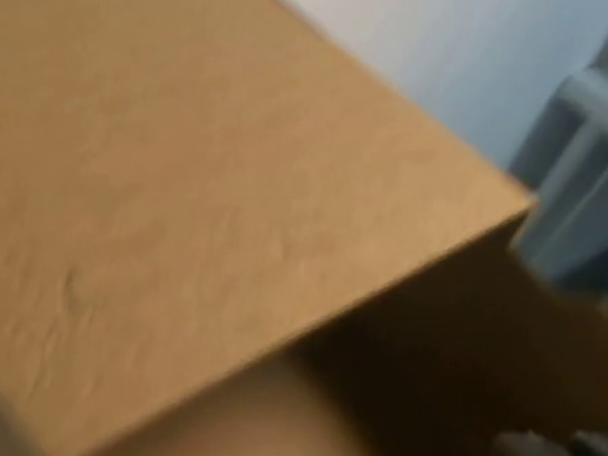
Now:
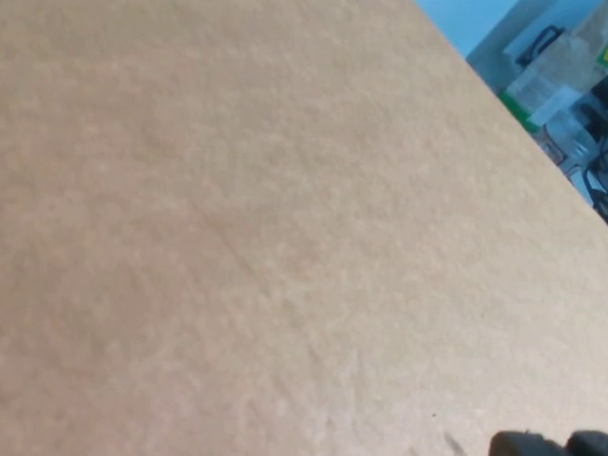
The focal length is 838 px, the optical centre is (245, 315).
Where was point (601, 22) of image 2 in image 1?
out of view
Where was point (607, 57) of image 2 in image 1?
out of view
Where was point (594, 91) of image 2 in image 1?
out of view
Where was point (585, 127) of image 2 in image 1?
out of view
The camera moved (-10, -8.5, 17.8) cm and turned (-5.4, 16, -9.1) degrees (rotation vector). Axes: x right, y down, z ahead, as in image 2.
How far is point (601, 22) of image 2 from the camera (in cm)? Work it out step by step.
In image 1: out of view, so can't triangulate
Depth by eye ≈ 104.3 cm
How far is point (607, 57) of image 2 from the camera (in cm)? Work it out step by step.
In image 1: out of view, so can't triangulate
Depth by eye ≈ 106.3 cm
